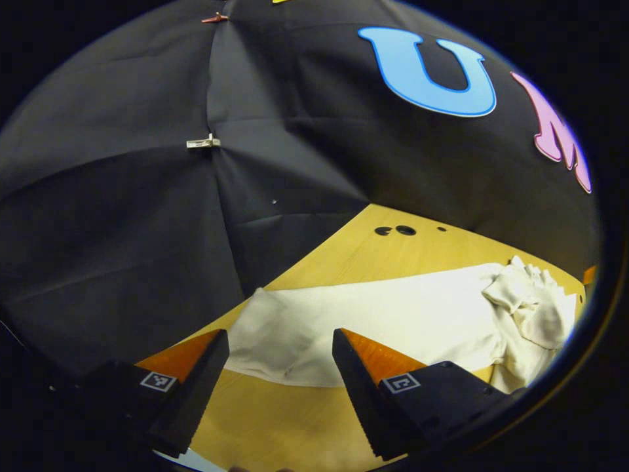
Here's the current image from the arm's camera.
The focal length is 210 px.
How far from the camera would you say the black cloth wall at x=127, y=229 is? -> ~370 millimeters
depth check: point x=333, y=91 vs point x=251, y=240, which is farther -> point x=251, y=240
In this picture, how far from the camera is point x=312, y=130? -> ~525 millimeters
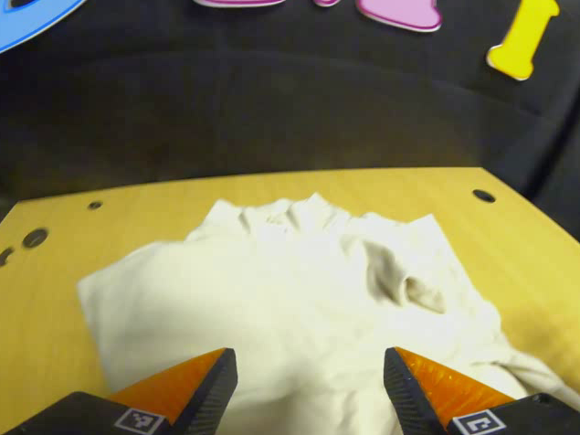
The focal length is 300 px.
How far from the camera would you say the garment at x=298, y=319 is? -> ~292 millimeters
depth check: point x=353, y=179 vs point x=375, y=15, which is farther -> point x=353, y=179
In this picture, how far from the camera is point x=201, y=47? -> ~288 millimeters
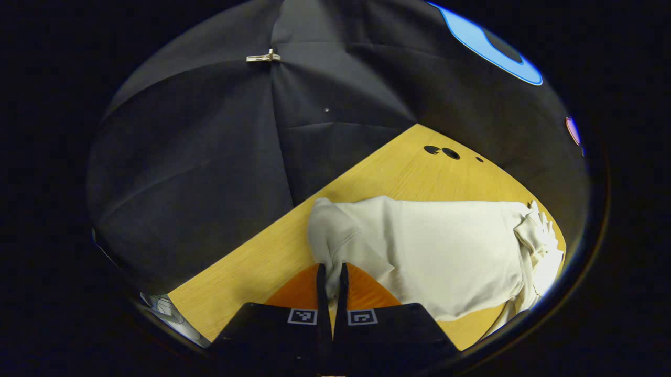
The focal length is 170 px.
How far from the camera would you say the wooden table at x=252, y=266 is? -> ~149 millimeters
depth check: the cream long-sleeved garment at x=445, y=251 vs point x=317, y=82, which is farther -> point x=317, y=82
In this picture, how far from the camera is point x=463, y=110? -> ~299 millimeters
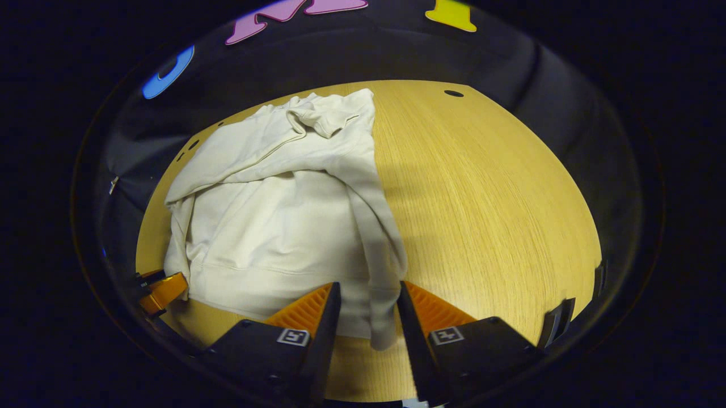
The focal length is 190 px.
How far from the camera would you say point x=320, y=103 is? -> ~325 millimeters
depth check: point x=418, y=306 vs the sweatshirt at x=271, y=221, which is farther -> the sweatshirt at x=271, y=221
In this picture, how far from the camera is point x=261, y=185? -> ~206 millimeters
